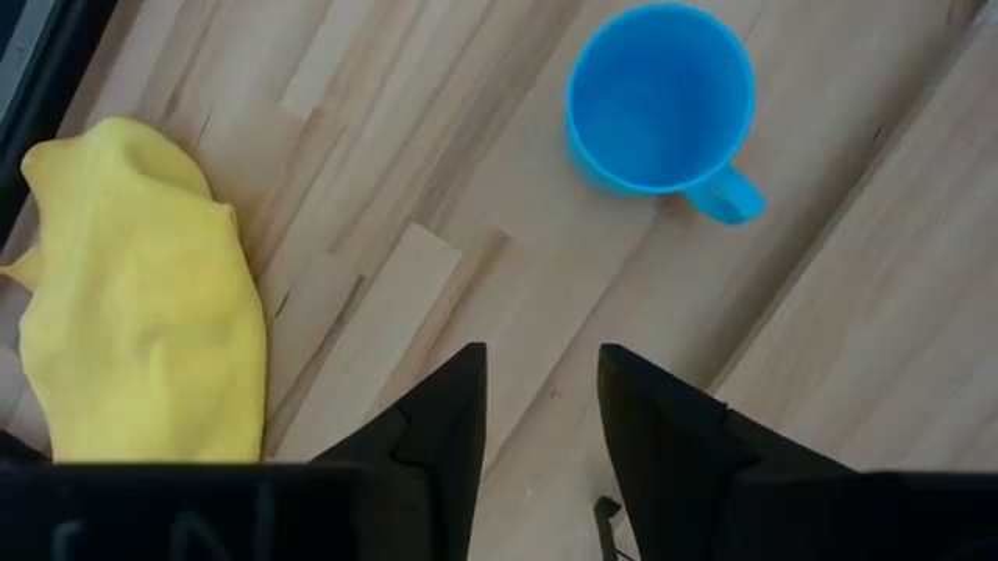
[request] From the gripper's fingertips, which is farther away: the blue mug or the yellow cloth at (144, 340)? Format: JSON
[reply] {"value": "yellow cloth"}
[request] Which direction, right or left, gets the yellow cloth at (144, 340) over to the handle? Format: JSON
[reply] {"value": "right"}
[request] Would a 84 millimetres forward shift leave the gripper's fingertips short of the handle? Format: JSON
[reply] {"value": true}
